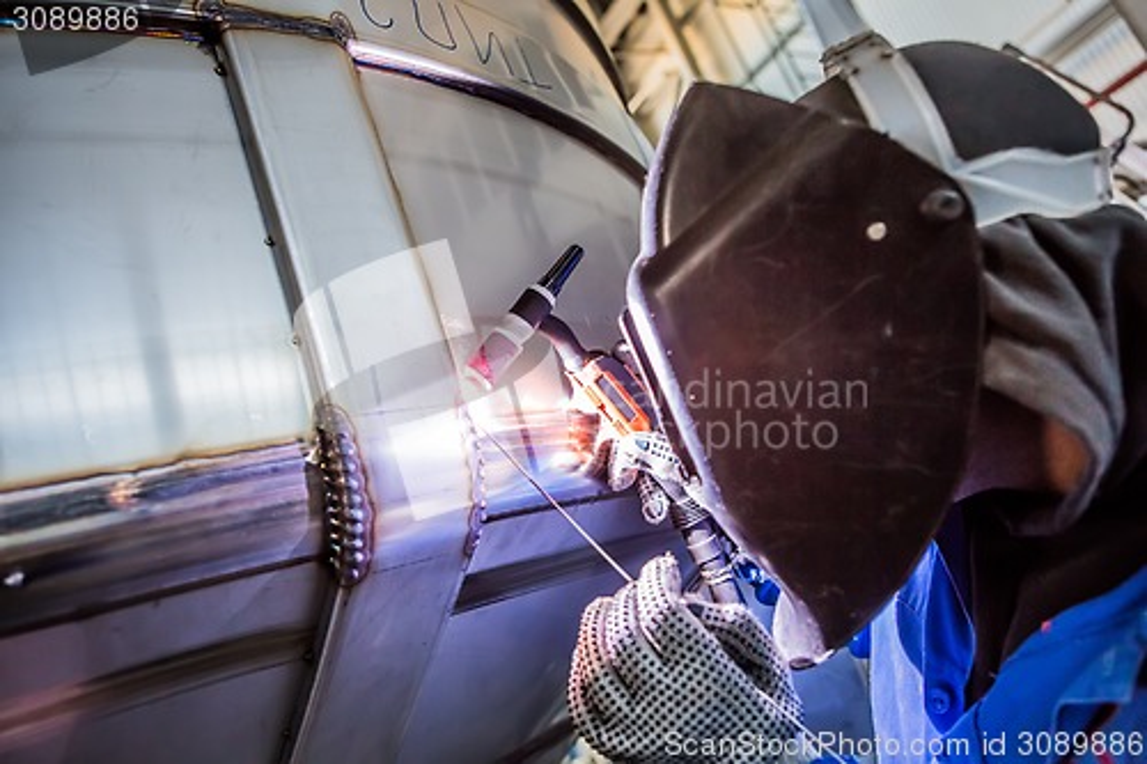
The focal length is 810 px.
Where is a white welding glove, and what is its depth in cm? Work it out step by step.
Location: (680, 677)
Edge pixels: (579, 638), (797, 723)
Apparent size = √((797 - 579)² + (723 - 638)²) = 234 px
Physical size ≈ 12.2 cm
Distance = focal length · physical size / apparent size = 810 · 12.2 / 234 = 42.2 cm
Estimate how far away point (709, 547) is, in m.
0.612
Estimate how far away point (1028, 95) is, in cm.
32.2
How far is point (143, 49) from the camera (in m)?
0.472
